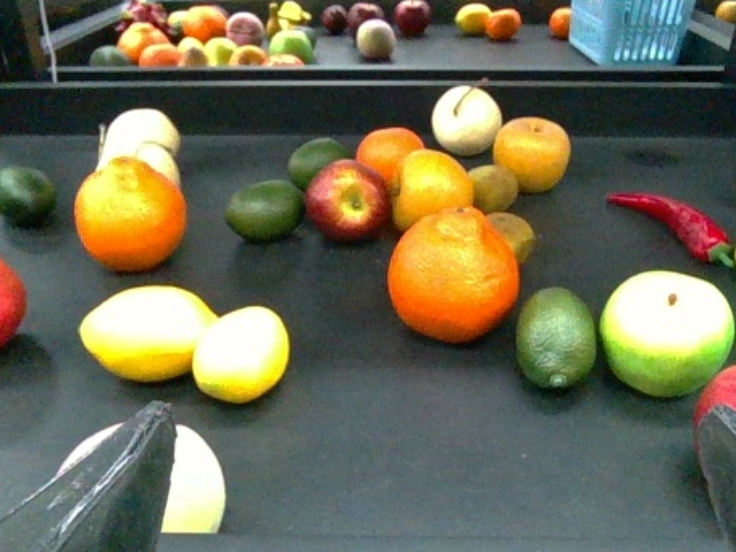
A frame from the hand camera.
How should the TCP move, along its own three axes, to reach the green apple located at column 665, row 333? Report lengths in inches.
The hand-frame displacement from the fingertips to the green apple located at column 665, row 333 is 7 in to the right, 7 in down and 11 in forward.

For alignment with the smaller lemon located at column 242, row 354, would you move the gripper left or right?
I'd say left.

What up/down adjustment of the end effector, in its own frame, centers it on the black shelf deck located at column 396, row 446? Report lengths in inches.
Go 9 in down.

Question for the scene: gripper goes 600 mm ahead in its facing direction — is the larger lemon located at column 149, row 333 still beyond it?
no

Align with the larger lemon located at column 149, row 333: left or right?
Left!

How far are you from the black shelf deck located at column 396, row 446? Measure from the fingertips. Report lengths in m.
Roughly 0.33 m.

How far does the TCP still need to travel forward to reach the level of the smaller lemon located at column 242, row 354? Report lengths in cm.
28 cm in the pointing direction.

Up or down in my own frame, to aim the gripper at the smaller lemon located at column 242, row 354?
Shift down.

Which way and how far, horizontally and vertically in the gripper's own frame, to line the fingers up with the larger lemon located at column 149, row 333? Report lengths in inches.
Go 7 in to the left and 7 in down.

